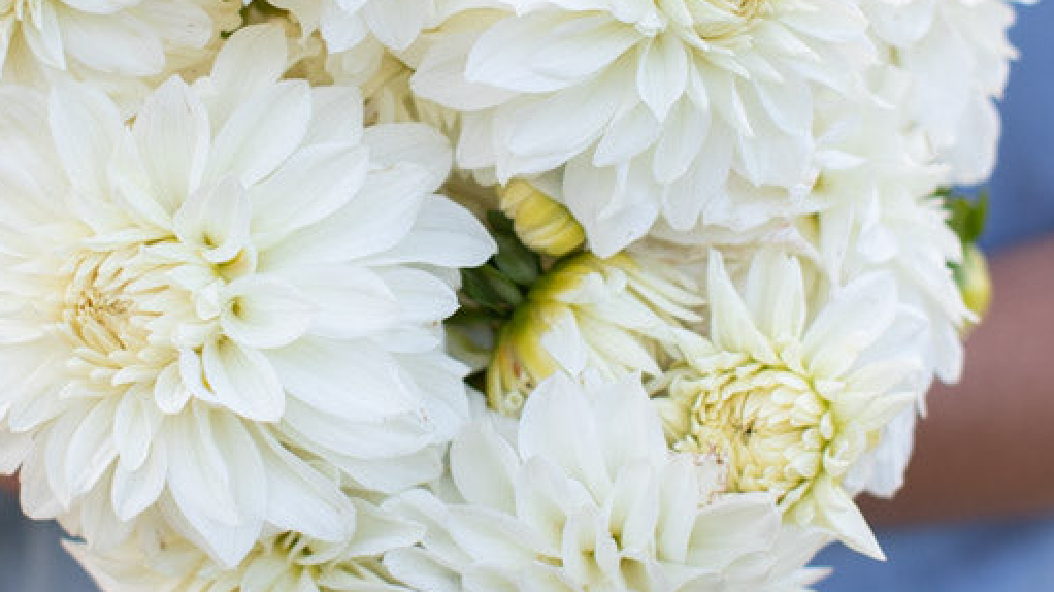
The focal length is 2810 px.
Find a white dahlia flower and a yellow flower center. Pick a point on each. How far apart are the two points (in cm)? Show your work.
White dahlia flower: pixel (209, 304), depth ≈ 59.9 cm
Yellow flower center: pixel (758, 428), depth ≈ 61.2 cm
Gap across the image ≈ 12.2 cm
Depth gap = 61.2 − 59.9 = 1.3 cm
Distance = √(gap across the image² + depth gap²) = √(12.2² + 1.3²) = 12.3 cm
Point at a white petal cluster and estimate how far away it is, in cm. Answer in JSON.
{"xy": [349, 110], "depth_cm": 61.4}
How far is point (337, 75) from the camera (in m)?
0.625
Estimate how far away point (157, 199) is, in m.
0.610
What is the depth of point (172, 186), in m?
0.609
